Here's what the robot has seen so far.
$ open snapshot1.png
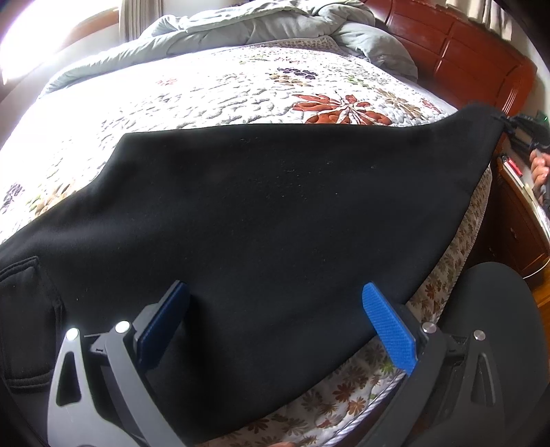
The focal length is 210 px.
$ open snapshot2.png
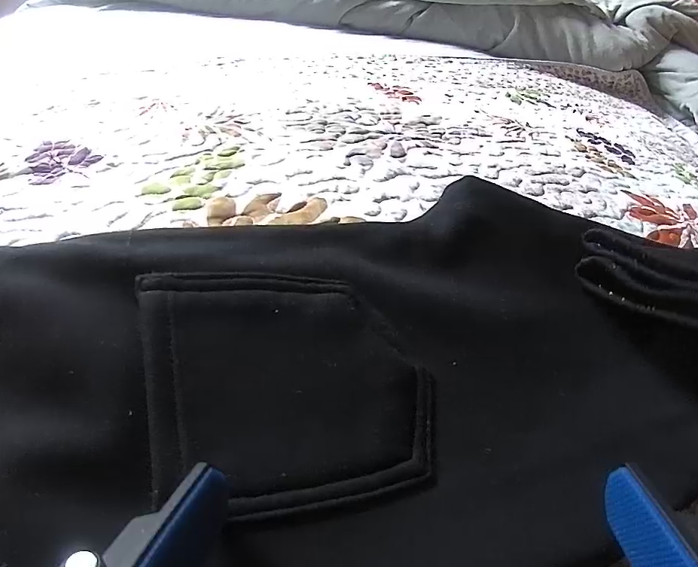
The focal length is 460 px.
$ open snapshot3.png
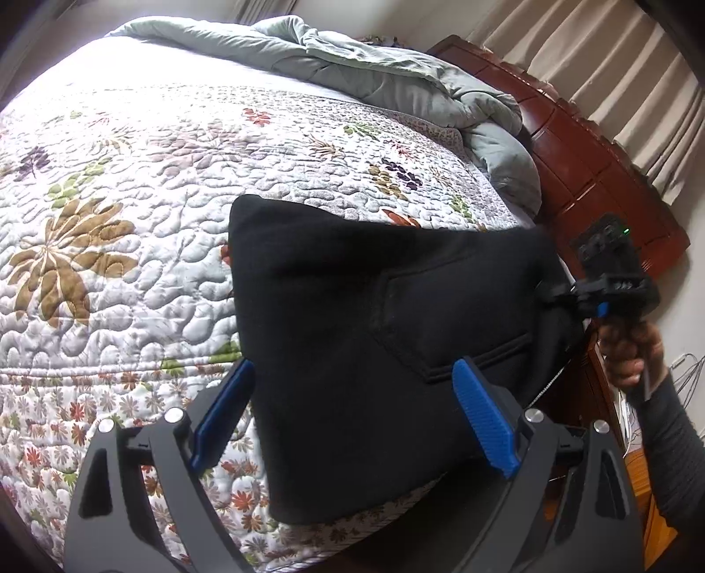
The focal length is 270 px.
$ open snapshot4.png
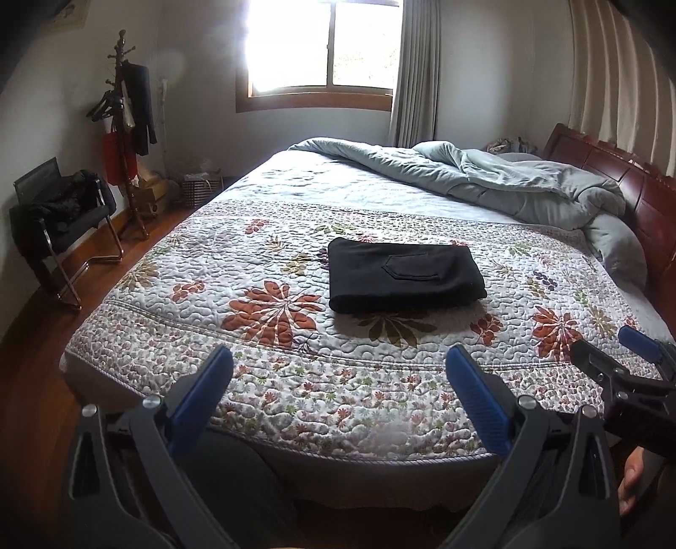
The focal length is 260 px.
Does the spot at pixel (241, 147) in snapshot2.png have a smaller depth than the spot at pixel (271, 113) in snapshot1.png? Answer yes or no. No.
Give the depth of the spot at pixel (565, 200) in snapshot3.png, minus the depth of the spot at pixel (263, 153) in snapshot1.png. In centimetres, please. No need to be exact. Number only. 66
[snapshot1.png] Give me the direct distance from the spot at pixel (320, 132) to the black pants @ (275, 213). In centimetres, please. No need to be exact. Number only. 10
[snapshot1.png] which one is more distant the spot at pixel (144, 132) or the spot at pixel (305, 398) spot at pixel (144, 132)
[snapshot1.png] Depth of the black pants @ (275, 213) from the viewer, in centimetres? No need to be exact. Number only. 14
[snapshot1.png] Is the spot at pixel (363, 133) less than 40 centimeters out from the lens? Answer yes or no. Yes.
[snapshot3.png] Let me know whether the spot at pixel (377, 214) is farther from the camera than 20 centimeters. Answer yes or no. Yes.
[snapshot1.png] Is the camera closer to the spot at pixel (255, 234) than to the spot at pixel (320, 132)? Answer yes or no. Yes.
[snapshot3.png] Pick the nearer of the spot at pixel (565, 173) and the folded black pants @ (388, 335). folded black pants @ (388, 335)
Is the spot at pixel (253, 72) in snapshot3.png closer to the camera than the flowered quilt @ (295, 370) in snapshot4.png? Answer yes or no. No.
